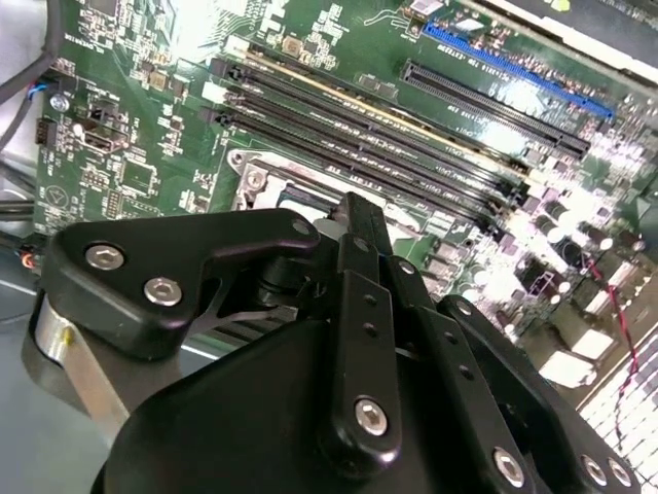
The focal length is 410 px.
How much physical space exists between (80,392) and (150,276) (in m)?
0.024

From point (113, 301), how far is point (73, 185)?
18.2 centimetres

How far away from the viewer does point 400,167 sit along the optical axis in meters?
0.196

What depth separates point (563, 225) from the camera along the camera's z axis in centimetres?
20.1

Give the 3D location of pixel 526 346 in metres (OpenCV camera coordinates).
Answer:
(0.114, 0.059, 0.232)

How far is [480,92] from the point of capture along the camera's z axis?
0.176 meters

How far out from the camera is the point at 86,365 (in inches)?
2.75

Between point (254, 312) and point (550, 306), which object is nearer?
point (254, 312)

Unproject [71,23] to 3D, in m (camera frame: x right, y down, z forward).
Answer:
(-0.115, -0.099, 0.180)

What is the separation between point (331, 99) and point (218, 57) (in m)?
0.051

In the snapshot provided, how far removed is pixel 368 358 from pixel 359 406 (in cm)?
1.2

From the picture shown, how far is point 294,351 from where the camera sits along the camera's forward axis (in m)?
0.080

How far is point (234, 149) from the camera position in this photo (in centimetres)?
19.9

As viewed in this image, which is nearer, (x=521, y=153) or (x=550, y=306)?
(x=521, y=153)

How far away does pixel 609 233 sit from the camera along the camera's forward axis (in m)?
0.208

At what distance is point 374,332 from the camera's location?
0.085 m

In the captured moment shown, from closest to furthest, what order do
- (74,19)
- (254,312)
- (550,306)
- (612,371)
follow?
(254,312)
(74,19)
(612,371)
(550,306)

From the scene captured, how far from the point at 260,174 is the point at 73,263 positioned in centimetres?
13.6

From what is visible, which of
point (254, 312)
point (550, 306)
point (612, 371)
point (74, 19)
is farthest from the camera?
point (550, 306)

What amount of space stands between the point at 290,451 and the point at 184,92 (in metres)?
0.176

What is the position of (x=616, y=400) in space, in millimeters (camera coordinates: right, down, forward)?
(141, 77, 197)

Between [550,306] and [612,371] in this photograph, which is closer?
[612,371]

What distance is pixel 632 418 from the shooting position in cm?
19.9
